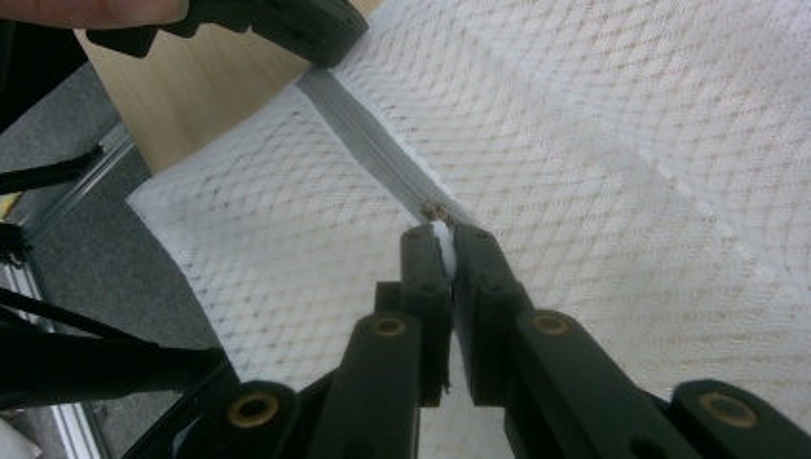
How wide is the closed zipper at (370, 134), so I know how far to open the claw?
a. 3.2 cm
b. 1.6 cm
b
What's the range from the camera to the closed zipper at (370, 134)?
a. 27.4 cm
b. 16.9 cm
b
